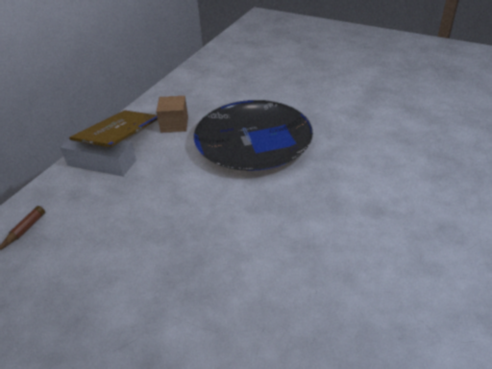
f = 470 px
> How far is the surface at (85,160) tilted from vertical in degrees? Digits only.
0
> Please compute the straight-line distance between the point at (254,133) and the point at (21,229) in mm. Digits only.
438
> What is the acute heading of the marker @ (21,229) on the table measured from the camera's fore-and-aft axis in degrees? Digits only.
26
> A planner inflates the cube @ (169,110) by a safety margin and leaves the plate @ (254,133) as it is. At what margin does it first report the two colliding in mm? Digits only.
26
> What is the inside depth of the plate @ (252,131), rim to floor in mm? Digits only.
21
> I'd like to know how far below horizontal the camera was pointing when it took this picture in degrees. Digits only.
42
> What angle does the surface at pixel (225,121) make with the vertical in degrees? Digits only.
70
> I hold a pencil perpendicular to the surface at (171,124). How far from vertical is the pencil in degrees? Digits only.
90
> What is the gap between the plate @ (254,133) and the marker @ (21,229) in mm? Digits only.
272
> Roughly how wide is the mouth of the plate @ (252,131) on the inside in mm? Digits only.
217
